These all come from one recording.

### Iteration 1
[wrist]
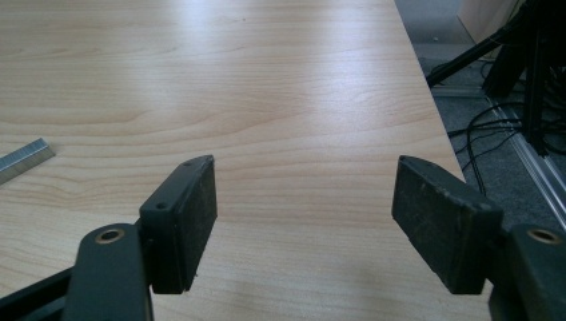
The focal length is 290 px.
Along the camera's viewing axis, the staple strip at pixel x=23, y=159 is 17 centimeters out.
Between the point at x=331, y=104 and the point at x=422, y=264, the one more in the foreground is the point at x=422, y=264.

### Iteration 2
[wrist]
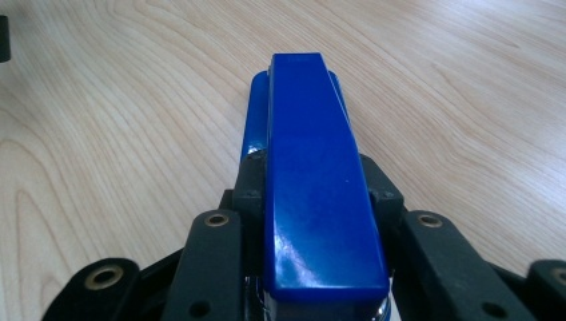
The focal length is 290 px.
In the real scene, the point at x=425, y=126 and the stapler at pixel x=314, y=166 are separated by 10 centimeters, point to point.
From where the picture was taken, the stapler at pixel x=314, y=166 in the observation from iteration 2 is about 8 centimeters away.
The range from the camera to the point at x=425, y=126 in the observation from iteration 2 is 15 centimeters.

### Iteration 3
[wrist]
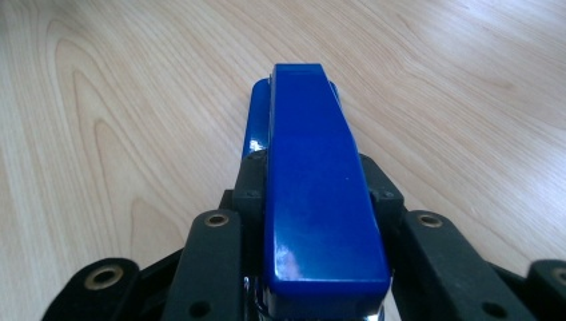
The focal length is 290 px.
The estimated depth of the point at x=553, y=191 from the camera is 14 centimeters.

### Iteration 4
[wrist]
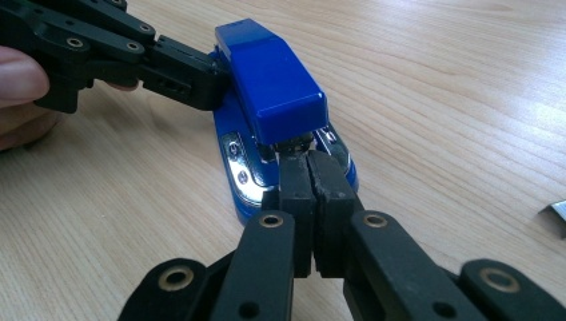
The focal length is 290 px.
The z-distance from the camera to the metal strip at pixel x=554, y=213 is 12 centimeters.
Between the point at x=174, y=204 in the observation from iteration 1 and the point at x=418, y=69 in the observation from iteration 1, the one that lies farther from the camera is the point at x=418, y=69 in the observation from iteration 1.

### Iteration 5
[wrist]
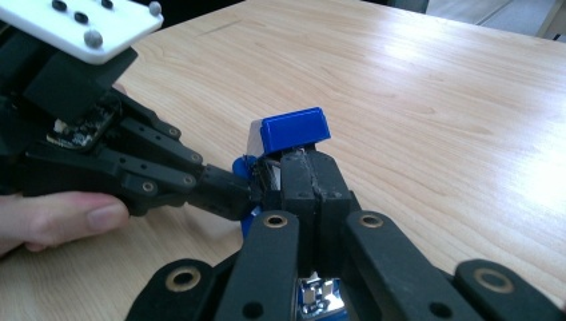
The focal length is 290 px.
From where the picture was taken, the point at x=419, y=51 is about 37 centimeters away.
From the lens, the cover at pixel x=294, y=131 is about 12 centimeters away.

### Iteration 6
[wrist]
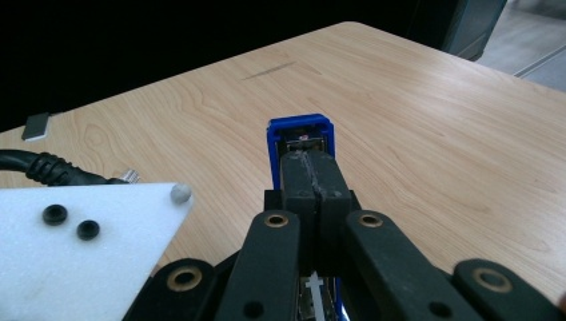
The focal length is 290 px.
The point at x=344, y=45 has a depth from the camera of 46 centimeters.
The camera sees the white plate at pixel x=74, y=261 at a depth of 6 centimeters.
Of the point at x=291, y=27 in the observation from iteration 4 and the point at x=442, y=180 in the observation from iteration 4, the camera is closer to the point at x=442, y=180 in the observation from iteration 4.
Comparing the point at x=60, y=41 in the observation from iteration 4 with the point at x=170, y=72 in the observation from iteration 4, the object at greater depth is the point at x=170, y=72 in the observation from iteration 4.
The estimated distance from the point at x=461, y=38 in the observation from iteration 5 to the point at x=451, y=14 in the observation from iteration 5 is 227 centimeters.
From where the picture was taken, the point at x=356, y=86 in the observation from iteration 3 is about 18 centimeters away.
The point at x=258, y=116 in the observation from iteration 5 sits 29 centimeters from the camera.
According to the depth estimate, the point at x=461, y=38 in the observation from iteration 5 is 40 centimeters from the camera.
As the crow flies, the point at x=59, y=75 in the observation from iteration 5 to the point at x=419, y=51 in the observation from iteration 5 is 39 centimeters.
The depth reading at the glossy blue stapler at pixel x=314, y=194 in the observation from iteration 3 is 7 centimeters.
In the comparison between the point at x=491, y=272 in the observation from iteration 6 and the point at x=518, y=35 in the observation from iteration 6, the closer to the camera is the point at x=491, y=272 in the observation from iteration 6.
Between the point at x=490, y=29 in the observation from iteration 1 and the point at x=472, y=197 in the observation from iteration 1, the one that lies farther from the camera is the point at x=490, y=29 in the observation from iteration 1.
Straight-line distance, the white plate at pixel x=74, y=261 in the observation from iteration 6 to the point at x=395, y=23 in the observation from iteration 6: 137 centimeters.
